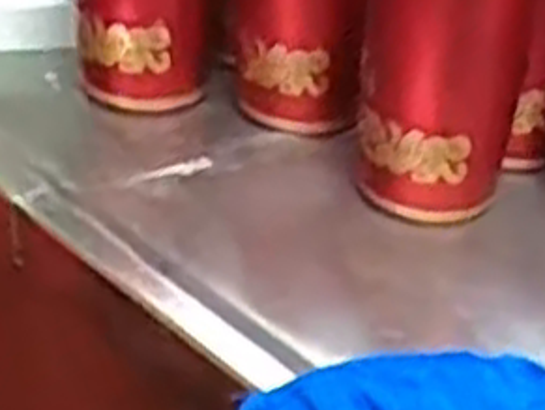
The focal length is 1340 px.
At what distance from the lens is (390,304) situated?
2.107 ft

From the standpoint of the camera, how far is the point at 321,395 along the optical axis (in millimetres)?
515

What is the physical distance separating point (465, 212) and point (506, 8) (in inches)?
4.62

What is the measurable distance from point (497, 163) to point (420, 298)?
0.334 feet

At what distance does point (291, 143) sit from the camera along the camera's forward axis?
0.74 metres

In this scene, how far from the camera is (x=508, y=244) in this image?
0.69 meters

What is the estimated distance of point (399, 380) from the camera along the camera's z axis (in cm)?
50.9

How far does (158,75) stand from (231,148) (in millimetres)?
63

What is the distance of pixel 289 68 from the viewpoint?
2.454 feet

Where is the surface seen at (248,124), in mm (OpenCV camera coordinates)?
(-13, -46, 773)

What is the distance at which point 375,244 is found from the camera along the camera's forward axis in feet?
2.27

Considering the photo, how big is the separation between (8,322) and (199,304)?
488 mm

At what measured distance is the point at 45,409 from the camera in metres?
1.06

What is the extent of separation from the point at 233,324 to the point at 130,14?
225 millimetres

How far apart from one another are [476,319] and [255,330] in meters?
0.11

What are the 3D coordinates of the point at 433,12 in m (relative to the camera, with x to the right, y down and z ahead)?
(0.079, -0.094, 0.656)

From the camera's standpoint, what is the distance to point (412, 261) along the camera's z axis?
2.228 ft

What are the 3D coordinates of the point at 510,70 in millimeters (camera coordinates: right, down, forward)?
(119, -68, 670)
